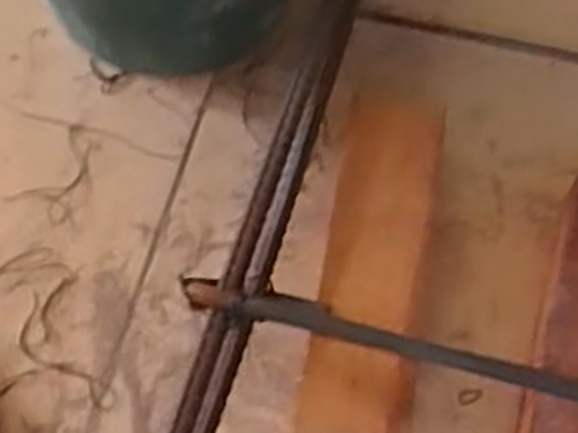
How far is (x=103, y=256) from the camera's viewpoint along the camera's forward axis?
1.908ft

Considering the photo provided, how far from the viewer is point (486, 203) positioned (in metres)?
0.620

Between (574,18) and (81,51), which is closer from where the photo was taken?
(81,51)

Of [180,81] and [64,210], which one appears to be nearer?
[64,210]

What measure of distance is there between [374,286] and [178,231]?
0.132 metres

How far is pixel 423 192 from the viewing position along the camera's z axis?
1.878 ft

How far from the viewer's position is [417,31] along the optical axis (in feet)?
2.212

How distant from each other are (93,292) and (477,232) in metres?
0.237

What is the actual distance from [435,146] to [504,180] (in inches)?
2.62

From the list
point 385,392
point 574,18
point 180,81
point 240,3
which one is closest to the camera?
point 385,392

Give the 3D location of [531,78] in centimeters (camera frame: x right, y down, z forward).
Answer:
(16.7, -9.5, 67.6)

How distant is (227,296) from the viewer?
429 mm

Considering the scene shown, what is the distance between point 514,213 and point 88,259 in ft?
0.867

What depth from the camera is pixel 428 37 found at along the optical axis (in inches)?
26.54

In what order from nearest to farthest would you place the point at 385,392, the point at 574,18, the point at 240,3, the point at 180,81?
the point at 385,392 < the point at 240,3 < the point at 180,81 < the point at 574,18

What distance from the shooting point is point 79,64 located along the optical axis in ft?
2.159

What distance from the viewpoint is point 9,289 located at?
566mm

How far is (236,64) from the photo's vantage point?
663 mm

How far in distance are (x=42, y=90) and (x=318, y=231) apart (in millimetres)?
206

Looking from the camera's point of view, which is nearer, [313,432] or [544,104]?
[313,432]

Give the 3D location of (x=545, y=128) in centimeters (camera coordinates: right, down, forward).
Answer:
(17.2, -5.9, 65.8)

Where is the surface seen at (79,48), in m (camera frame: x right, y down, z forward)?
(-0.141, -0.113, 0.663)

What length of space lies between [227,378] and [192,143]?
0.191 m
